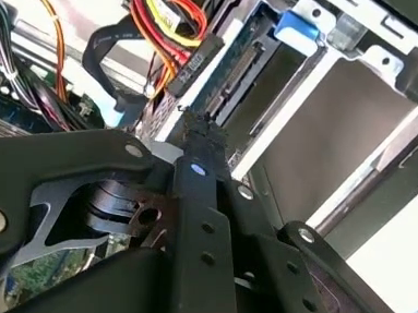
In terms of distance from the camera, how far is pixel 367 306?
101 millimetres

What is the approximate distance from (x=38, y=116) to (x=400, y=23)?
25.7 cm

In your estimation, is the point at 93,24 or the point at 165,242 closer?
the point at 165,242

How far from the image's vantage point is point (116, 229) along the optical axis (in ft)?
0.359

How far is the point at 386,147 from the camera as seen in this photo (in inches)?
7.52

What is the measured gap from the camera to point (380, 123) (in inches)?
8.88

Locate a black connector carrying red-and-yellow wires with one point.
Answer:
(195,67)

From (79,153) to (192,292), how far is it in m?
0.046

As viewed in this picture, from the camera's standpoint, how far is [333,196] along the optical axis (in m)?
0.201

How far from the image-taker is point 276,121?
0.640ft

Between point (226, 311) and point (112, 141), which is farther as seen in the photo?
point (112, 141)

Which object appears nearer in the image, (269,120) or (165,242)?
(165,242)

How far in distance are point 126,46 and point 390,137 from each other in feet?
0.685

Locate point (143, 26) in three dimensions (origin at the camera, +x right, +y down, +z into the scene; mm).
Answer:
(-25, -50, 166)

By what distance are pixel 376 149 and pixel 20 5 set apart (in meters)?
0.256

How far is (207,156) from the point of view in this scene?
13.8cm

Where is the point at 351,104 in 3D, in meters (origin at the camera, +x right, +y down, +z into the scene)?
(0.082, -0.030, 0.261)

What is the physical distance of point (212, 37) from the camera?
14.5 centimetres
